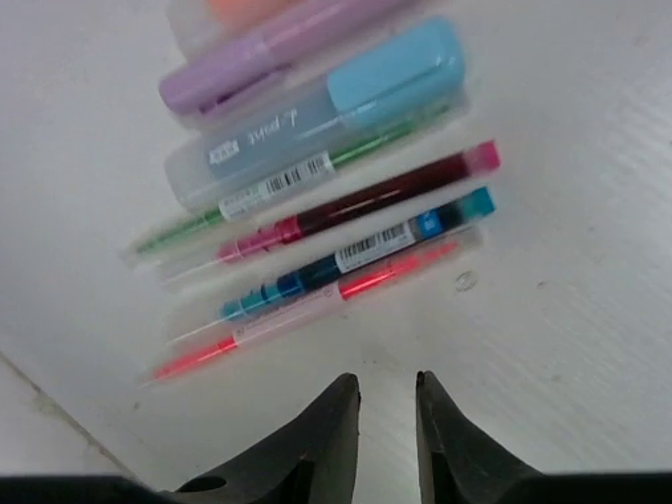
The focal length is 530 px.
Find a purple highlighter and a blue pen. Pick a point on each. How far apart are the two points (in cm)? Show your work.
Purple highlighter: pixel (251, 63), depth: about 17.7 cm
Blue pen: pixel (475, 206), depth: about 17.8 cm
Difference in the image plane: about 9.0 cm
Depth difference = 17.8 - 17.7 = 0.1 cm
Distance = sqrt(difference in the image plane^2 + depth difference^2) = sqrt(9.0^2 + 0.1^2) = 9.0 cm
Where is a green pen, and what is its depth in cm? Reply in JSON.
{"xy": [316, 169], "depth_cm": 18.6}
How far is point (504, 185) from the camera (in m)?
0.178
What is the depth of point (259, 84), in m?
0.183
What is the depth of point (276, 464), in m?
0.082
